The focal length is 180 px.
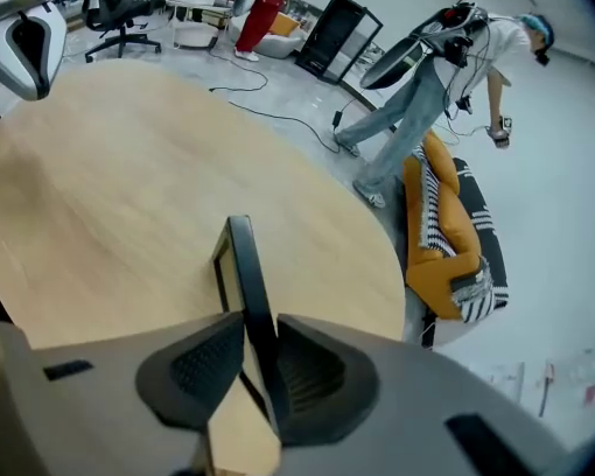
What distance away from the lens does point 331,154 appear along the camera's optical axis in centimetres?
122.3

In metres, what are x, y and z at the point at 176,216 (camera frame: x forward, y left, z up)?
(0.181, 0.145, 0.026)

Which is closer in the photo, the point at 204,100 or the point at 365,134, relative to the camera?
the point at 204,100

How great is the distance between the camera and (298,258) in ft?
0.824

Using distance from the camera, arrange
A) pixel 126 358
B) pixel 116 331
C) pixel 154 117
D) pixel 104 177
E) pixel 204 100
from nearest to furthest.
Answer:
pixel 126 358 < pixel 116 331 < pixel 104 177 < pixel 154 117 < pixel 204 100

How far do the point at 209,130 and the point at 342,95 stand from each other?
8.175 feet

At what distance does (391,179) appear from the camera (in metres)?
1.561

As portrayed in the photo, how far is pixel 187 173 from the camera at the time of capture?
20.1 centimetres

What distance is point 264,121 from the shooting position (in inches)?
39.08

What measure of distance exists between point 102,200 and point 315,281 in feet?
1.014

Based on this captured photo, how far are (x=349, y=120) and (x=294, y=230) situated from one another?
1.926 meters

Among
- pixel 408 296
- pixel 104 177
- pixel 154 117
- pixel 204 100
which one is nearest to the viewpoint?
pixel 104 177

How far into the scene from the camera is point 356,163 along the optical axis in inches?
53.18

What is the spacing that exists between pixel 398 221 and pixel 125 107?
1.619 metres

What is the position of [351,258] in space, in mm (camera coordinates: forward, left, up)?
(307, -94, -35)

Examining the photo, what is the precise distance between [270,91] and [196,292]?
160.8cm

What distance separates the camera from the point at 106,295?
0.378ft

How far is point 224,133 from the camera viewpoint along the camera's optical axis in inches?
9.95

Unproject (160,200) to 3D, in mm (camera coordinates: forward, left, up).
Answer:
(174, 168, 47)

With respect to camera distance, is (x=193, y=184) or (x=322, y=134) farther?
(x=322, y=134)

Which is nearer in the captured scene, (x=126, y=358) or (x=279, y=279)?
(x=126, y=358)

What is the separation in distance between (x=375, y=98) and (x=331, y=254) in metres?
2.872

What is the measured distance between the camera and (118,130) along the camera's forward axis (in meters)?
0.156
